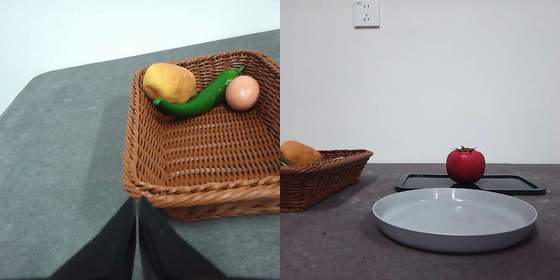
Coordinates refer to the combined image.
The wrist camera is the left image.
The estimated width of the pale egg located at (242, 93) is 4.2 cm.
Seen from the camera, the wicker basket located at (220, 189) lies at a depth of 19.2 cm.
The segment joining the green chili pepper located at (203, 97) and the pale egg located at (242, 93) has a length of 5.1 cm.
